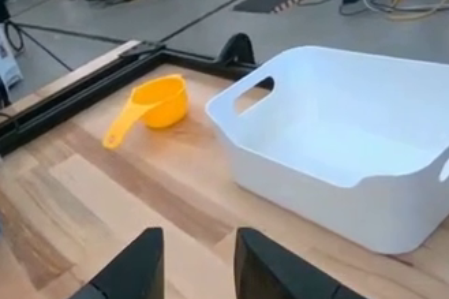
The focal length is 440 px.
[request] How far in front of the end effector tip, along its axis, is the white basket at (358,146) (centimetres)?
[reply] 31.0
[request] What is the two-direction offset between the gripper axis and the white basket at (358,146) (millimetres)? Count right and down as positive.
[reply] [+178, +68]
